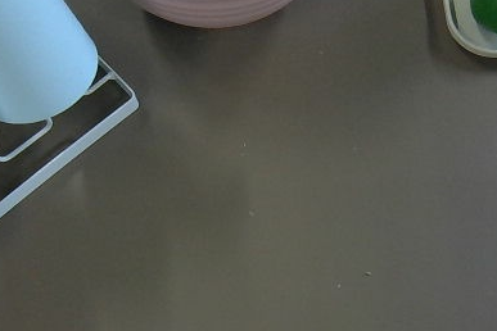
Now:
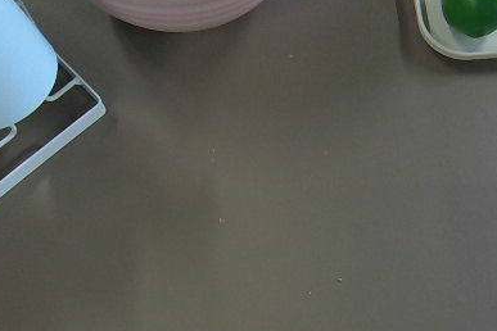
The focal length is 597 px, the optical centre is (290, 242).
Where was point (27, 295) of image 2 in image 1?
[62, 285]
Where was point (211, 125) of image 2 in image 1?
[242, 119]
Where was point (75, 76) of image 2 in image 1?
[109, 71]
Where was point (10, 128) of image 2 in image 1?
[47, 121]
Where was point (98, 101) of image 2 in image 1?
[131, 96]
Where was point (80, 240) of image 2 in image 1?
[113, 232]
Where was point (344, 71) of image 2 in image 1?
[373, 67]
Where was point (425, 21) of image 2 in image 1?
[454, 18]
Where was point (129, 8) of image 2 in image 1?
[166, 3]
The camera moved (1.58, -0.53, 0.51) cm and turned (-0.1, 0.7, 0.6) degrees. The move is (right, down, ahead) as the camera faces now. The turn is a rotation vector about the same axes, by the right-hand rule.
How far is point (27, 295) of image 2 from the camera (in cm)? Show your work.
Match in image 1: (62, 285)
Lens distortion: small
Corrected for the turn = (62, 285) rotated by (0.1, -0.7, -0.6) degrees = (54, 287)
Parallax in x = 54 - 27 = 27 px
Pixels from centre = 54 - 290 = -236 px
Depth = (focal length × move right - pixels from centre × move ahead) / parallax = (597 × 1.58 - (-236) × 0.51) / 27 = (943.26 - (-120.36)) / 27 = 1063.62 / 27 = 39.4 cm
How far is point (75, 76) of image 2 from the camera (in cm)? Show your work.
Match in image 1: (109, 71)
Lens distortion: small
Corrected for the turn = (109, 71) rotated by (0.1, -0.7, -0.6) degrees = (99, 71)
Parallax in x = 99 - 75 = 24 px
Pixels from centre = 99 - 290 = -191 px
Depth = (focal length × move right - pixels from centre × move ahead) / parallax = (597 × 1.58 - (-191) × 0.51) / 24 = (943.26 - (-97.41)) / 24 = 1040.67 / 24 = 43.4 cm
